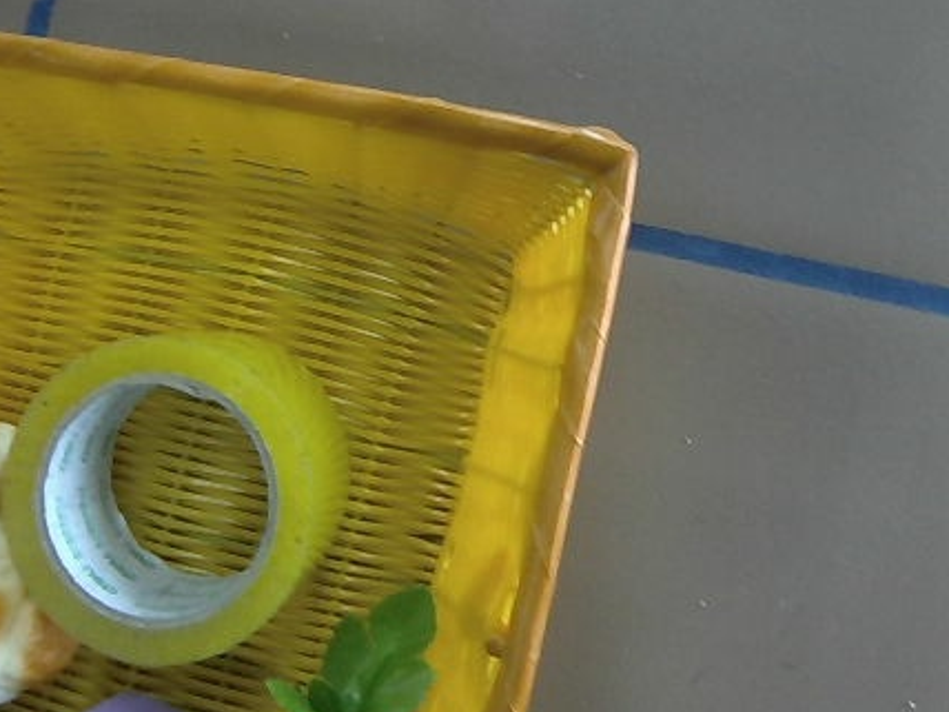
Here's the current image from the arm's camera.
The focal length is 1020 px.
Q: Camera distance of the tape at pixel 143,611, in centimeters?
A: About 34.1 centimeters
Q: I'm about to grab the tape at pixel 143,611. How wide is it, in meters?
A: About 0.107 meters
